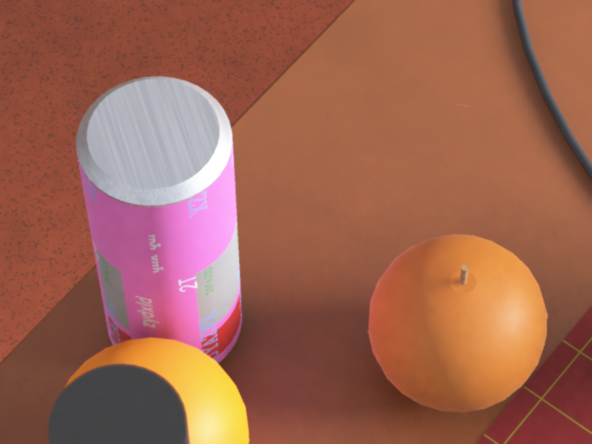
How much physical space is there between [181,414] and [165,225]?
0.246 m

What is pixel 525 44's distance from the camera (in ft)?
2.784

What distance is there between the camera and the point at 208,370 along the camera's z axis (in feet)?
2.319

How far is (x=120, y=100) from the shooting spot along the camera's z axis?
67.5cm

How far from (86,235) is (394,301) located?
119.0cm

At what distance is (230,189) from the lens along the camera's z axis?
684mm

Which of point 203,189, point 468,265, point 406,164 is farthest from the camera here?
point 406,164

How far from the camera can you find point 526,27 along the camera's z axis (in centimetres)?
85.3

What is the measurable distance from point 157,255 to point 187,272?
18 mm

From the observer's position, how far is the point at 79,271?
1870 millimetres

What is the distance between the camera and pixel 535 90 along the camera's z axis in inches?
33.09

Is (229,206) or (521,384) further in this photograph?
(521,384)

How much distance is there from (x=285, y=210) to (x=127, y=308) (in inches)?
4.28

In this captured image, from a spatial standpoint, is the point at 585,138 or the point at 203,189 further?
the point at 585,138

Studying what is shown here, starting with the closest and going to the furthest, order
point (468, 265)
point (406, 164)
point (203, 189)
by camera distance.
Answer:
1. point (203, 189)
2. point (468, 265)
3. point (406, 164)

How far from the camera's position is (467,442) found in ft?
2.474

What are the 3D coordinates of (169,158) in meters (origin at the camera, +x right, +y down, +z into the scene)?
(-0.042, -0.021, 0.662)

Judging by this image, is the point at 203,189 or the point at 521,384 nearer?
the point at 203,189

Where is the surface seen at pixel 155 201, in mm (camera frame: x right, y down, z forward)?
(-47, -7, 657)

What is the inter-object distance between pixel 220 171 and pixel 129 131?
0.034 metres

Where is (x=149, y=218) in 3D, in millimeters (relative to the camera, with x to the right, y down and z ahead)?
(-49, -1, 664)

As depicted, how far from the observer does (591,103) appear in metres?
0.837

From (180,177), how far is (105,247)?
0.173ft
